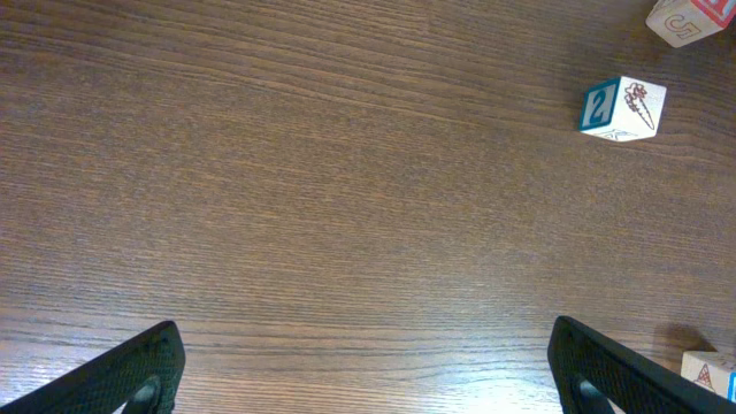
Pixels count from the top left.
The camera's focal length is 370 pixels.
If this image is rotated 90 degrees clockwise, would the pale cube located at [683, 21] end up below or above the gripper?
[1] above
[2] below
-> 2
If the image were mistakenly rotated a full 360 degrees, which side of centre would the pale cube located at [683, 21] land on, left or right?
[1] left
[2] right
-> 2
Turned upside down, would this picture show the blue-and-white cube located at [625, 101] on the gripper's right?
[1] yes
[2] no
-> 2
